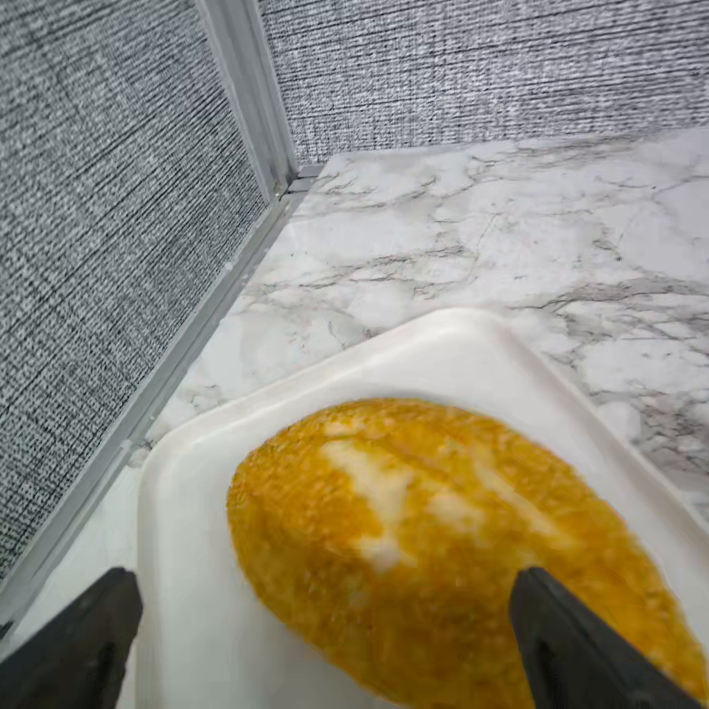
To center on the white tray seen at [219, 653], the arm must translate left.
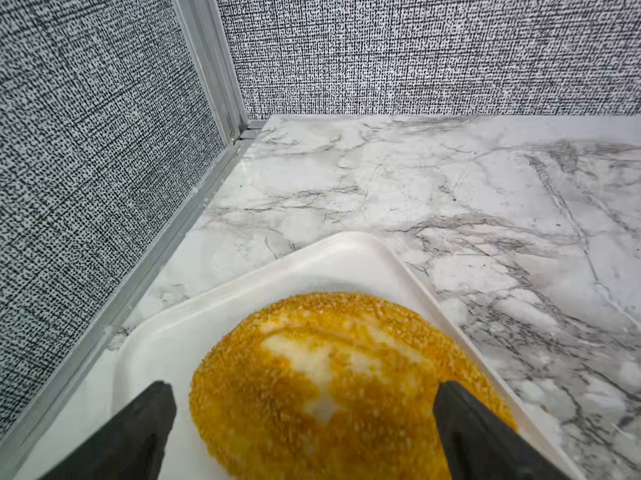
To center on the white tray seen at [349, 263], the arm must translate right.
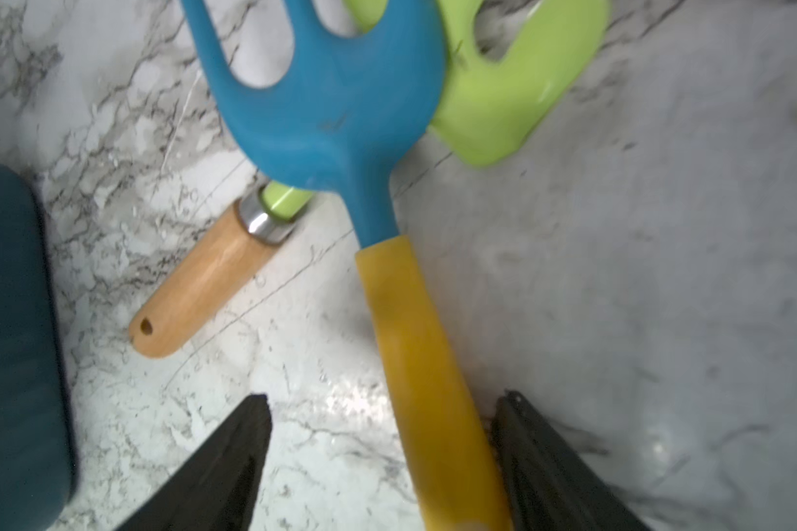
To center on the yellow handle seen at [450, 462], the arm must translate right.
